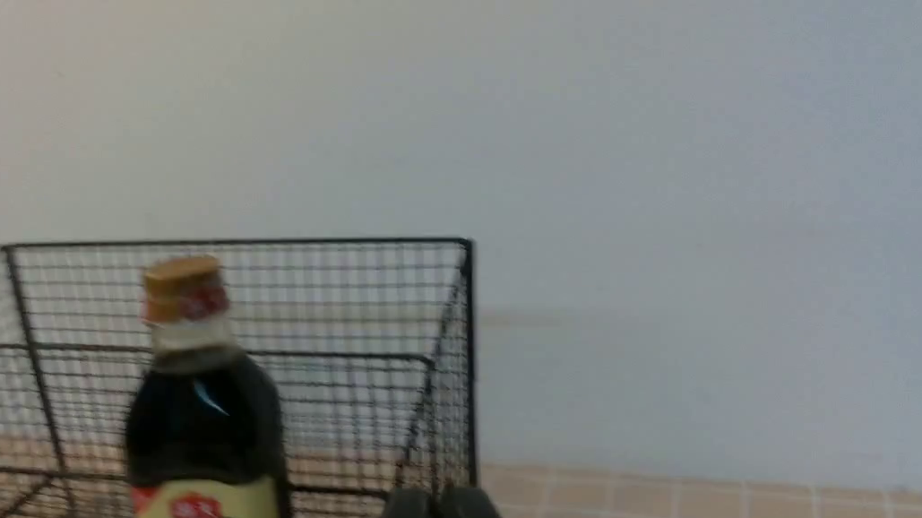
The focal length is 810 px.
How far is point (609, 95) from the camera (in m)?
0.559
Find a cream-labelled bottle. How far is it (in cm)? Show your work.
Pixel: (207, 466)
Edges: (124, 463), (283, 445)
Span in pixels = sqrt((283 - 124)**2 + (463 - 445)**2) = 160 px
Physical span ~ 7.1 cm
Distance from the camera = focal length * physical span / span in pixels = 810 * 7.1 / 160 = 35.9 cm
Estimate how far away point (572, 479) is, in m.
0.672
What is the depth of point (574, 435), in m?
0.671
